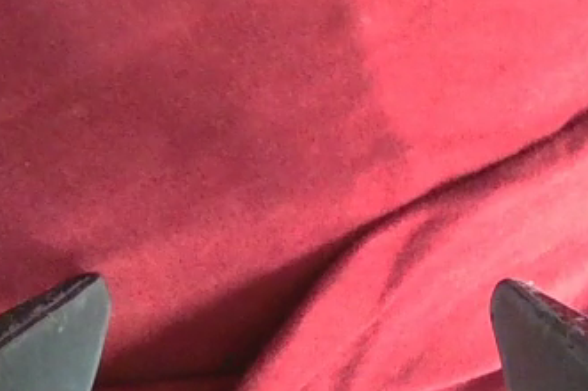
The side-to-side move that centers the gripper on the maroon cloth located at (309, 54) is 0.3 cm to the right.
The approach depth from the fingertips to the maroon cloth is about 2.2 cm.
